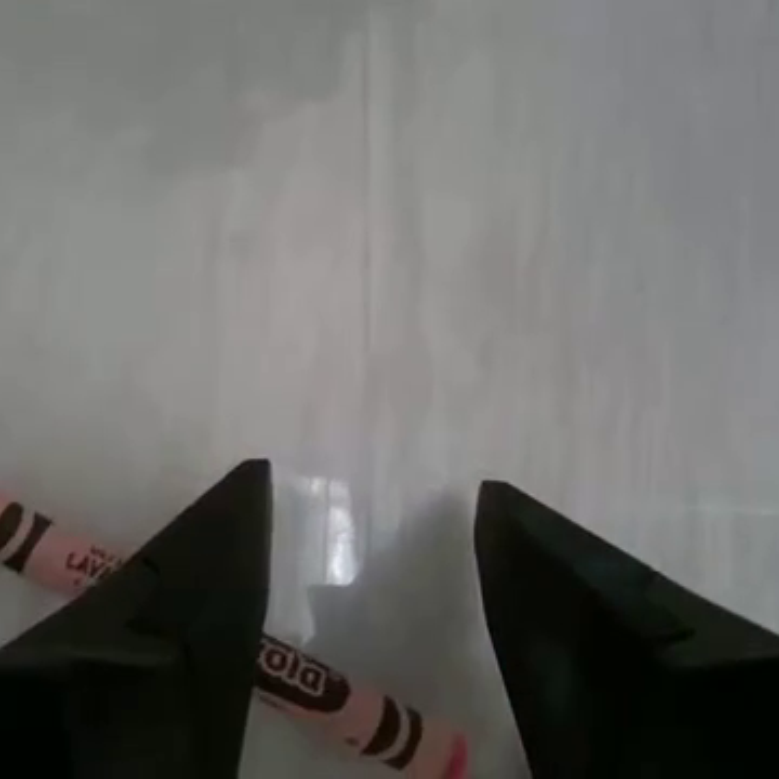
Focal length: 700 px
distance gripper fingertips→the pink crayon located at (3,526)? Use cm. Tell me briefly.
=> 5.4cm in a straight line.
